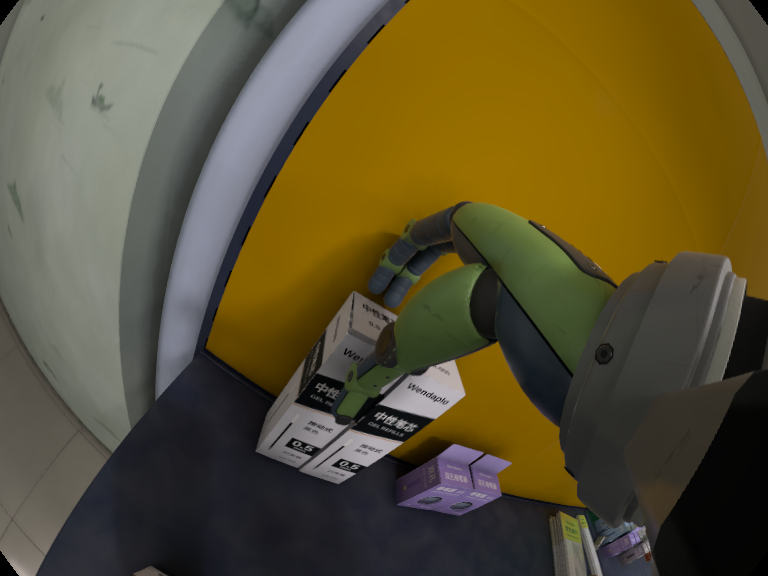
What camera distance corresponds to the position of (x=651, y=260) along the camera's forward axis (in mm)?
194

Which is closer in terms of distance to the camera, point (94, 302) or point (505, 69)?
point (505, 69)

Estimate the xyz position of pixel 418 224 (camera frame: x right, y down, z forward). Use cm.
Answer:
(2.0, -3.7, 16.2)

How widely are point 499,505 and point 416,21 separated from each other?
0.619 m

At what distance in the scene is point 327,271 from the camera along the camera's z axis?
22.7 cm

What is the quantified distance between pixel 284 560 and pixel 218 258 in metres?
0.353

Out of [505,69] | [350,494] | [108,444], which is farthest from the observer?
[108,444]

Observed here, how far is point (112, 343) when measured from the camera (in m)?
0.308

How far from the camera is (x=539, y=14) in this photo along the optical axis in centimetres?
12.4

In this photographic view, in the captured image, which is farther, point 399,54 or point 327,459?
point 327,459

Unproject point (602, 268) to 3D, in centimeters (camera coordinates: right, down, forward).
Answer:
(20.3, -1.8, 20.5)

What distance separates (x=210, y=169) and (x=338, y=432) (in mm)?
314

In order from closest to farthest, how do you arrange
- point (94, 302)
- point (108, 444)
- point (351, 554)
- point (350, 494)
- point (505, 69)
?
point (505, 69) → point (351, 554) → point (350, 494) → point (94, 302) → point (108, 444)

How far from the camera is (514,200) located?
7.58 inches

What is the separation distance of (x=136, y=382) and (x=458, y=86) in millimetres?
721

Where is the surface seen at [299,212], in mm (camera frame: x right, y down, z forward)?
(-67, -60, 209)

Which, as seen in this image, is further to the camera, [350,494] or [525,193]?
[350,494]

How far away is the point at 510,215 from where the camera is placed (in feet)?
0.304

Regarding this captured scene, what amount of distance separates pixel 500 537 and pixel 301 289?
45.5cm

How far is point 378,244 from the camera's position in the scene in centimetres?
21.5

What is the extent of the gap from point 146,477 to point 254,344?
17.6cm

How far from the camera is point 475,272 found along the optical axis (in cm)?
8.2

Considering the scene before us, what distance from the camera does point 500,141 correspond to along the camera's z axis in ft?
0.578
